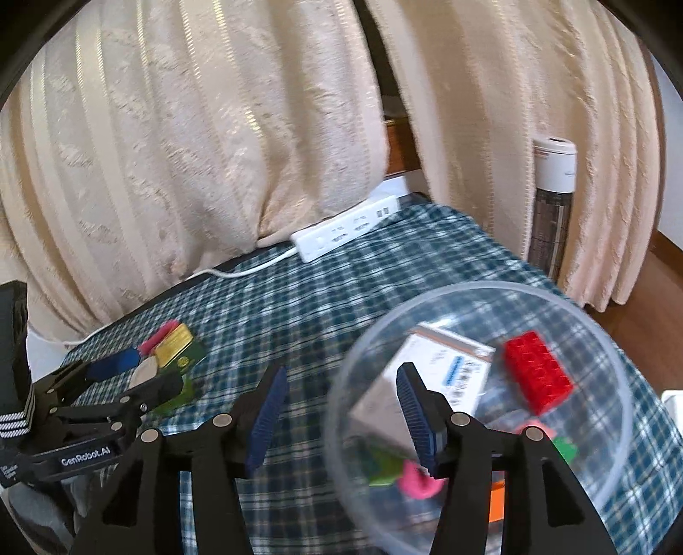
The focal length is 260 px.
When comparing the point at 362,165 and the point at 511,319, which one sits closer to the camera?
the point at 511,319

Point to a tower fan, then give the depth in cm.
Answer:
[553,204], 37.2 cm

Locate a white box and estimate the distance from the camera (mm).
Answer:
(443, 367), 159 mm

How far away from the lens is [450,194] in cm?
46.3

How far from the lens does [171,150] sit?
0.273m

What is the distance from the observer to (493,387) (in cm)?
17.0

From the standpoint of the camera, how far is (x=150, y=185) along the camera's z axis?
0.355 metres

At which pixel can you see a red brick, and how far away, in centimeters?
(535, 371), 14.4 centimeters

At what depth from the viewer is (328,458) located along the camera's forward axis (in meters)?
0.140

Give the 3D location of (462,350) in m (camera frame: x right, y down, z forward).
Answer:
(0.084, 0.035, 0.170)

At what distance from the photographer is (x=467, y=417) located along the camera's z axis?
2.98 inches

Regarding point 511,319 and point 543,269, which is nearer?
point 511,319

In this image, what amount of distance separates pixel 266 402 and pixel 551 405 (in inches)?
7.11

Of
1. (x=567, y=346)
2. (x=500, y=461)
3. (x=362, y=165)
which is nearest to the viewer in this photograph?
(x=500, y=461)

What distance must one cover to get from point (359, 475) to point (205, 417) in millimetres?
170

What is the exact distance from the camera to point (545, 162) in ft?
1.031

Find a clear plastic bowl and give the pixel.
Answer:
(614,354)

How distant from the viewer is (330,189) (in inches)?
13.08

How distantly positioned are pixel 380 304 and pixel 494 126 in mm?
349

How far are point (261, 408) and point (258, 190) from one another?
0.390 m

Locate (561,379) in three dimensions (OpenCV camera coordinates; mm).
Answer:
(153, 56, 132)
